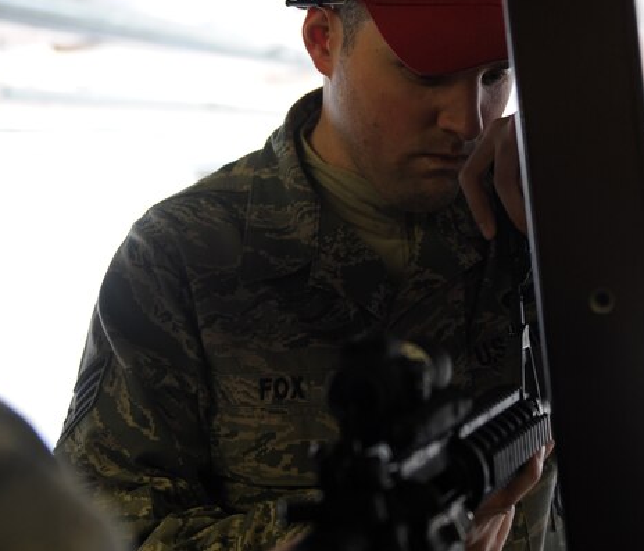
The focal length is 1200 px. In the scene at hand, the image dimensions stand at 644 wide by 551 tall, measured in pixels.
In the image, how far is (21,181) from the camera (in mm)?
6748

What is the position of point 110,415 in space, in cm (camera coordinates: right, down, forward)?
(-26, 17, 147)

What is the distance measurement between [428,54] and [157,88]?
15.1 feet

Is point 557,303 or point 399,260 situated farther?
point 399,260

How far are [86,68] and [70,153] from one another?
122 centimetres

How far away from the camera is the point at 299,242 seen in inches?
61.7

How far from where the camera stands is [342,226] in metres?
1.61

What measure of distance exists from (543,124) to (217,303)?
76cm

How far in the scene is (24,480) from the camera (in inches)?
16.5

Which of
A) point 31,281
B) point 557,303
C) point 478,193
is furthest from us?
point 31,281

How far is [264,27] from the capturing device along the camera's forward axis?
5465mm

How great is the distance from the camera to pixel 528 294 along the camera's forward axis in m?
1.47

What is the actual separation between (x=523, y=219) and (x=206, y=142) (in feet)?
19.5

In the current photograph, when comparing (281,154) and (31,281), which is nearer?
(281,154)

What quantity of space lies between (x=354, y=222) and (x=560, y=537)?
506 mm

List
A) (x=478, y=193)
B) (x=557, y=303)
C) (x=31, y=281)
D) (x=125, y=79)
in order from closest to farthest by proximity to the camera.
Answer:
(x=557, y=303)
(x=478, y=193)
(x=125, y=79)
(x=31, y=281)

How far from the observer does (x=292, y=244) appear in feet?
5.15

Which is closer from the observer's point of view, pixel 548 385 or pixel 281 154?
pixel 548 385

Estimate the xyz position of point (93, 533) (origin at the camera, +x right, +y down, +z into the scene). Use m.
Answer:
(-0.08, 0.09, 0.43)

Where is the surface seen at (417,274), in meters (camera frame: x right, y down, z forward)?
(0.13, 0.00, 1.58)

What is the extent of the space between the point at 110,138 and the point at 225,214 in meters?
5.18

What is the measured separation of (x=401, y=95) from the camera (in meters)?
1.55

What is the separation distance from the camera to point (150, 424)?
146cm
